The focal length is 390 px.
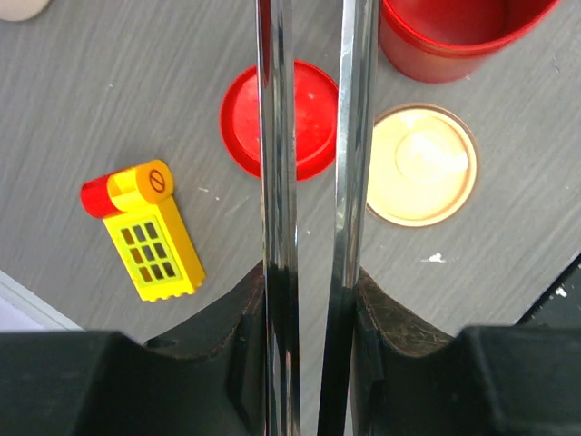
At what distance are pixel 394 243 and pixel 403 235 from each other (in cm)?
1.2

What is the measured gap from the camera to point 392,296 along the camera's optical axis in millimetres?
390

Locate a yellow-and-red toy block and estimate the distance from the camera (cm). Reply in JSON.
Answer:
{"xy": [143, 230], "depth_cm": 39.5}

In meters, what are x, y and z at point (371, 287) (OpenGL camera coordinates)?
(0.023, -0.020, -0.110)

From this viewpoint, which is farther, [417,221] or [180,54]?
[180,54]

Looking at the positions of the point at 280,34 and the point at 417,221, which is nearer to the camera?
the point at 280,34

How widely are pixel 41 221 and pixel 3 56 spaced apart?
0.603ft

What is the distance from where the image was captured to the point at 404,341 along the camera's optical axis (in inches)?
2.86

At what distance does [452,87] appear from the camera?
1.109 ft

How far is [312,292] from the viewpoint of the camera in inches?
16.21

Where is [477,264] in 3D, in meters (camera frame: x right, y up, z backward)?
(0.178, -0.045, -0.363)

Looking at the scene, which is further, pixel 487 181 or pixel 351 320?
pixel 487 181

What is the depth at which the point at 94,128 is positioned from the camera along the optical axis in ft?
1.43

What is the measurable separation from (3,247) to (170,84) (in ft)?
1.00

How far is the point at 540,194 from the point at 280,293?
32.3 centimetres

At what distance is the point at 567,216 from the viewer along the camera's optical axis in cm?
33.5

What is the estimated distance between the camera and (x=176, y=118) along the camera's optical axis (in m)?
0.41

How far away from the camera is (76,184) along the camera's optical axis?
45.6 cm
